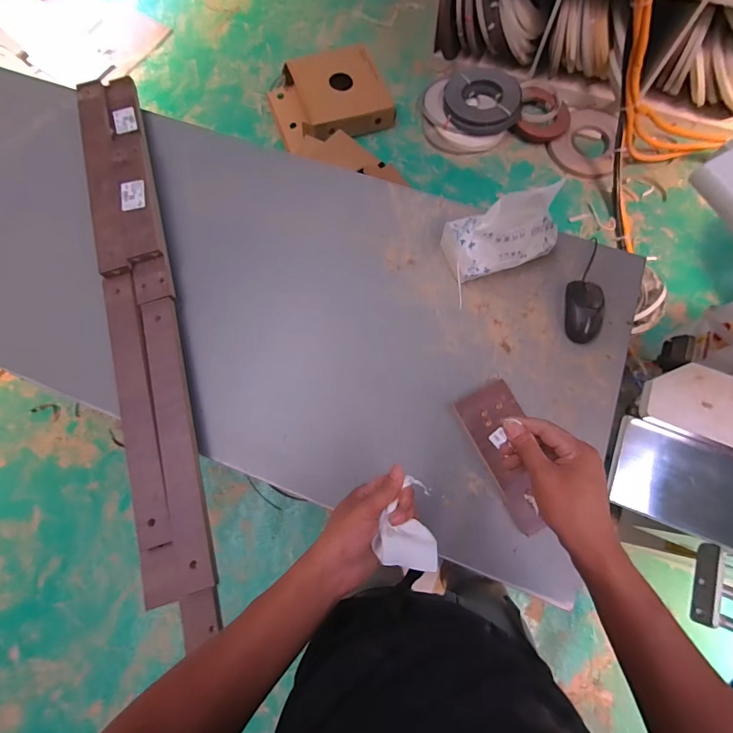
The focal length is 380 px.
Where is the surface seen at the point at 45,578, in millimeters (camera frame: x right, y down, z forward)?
(-1205, 794, 1426)

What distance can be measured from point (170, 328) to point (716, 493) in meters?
0.886

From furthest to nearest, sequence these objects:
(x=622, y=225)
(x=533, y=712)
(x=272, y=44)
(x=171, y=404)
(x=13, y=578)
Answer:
(x=272, y=44) > (x=622, y=225) > (x=13, y=578) > (x=171, y=404) > (x=533, y=712)

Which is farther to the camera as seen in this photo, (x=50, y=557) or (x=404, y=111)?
(x=404, y=111)

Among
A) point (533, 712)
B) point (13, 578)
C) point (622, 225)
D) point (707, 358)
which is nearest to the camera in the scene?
point (533, 712)

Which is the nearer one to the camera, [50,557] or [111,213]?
[111,213]

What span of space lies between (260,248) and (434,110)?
61.88 inches

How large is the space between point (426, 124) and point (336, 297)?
62.62 inches

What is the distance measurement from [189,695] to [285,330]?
0.485 meters

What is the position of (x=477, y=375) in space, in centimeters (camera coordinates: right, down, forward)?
(18.2, 1.4, 62.2)

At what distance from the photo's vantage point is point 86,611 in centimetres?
134.5

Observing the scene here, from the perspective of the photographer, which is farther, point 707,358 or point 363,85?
point 363,85

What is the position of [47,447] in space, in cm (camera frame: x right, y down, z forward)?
(-128.2, 32.4, 152.9)

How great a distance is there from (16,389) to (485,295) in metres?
1.938

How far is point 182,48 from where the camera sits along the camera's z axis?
202.0cm

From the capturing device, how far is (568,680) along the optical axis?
120.1 cm

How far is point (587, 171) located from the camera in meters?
1.759

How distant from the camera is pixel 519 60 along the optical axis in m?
1.766

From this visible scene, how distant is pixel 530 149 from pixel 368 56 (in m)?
0.880

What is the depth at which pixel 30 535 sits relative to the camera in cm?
148.5

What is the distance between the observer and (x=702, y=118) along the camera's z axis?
170.8 cm

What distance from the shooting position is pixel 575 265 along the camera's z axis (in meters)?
0.668

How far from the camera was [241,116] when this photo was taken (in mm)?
1919
